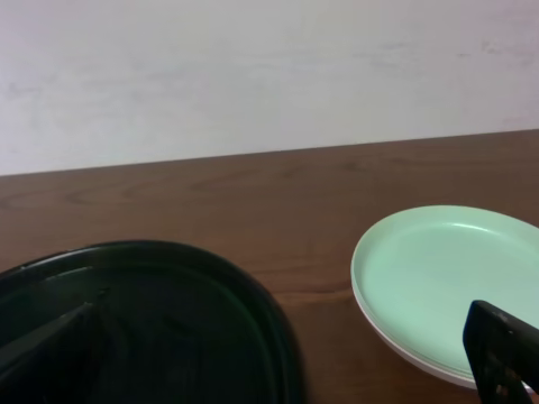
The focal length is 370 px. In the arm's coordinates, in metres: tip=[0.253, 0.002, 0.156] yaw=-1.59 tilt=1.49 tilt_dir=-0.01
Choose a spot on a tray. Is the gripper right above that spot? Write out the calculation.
Tray: at (180, 326)
Where the gripper would land: below the picture
Error right in the picture ≈ -0.104 m
Error up in the picture ≈ 0.152 m
Picture right, in the arm's axes = (cos(yaw), sin(yaw)) = (cos(-1.59), sin(-1.59)) = (-0.019, -1.000)
Picture up, in the arm's axes = (-sin(yaw), cos(yaw)) = (1.000, -0.019)
Move = error right × picture right + error up × picture up = -0.104 × (-0.019, -1.000) + 0.152 × (1.000, -0.019) = (0.154, 0.101) m
Target = tip + move = (0.253, 0.002) + (0.154, 0.101) = (0.407, 0.103) m
Length of the move = √(0.154² + 0.101²) = 0.184 m
Lined up (within 0.02 m)? 0.184 ≥ 0.02, so no
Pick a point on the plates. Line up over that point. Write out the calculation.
Plates: at (483, 275)
Where the gripper would land: below the picture
Error right in the picture ≈ 0.163 m
Error up in the picture ≈ 0.184 m
Picture right, in the arm's axes = (cos(yaw), sin(yaw)) = (cos(-1.59), sin(-1.59)) = (-0.019, -1.000)
Picture up, in the arm's axes = (-sin(yaw), cos(yaw)) = (1.000, -0.019)
Move = error right × picture right + error up × picture up = 0.163 × (-0.019, -1.000) + 0.184 × (1.000, -0.019) = (0.181, -0.166) m
Target = tip + move = (0.253, 0.002) + (0.181, -0.166) = (0.434, -0.164) m
Length of the move = √(0.181² + (-0.166)²) = 0.246 m
Already lined up (within 0.02 m)? 0.246 ≥ 0.02, so no
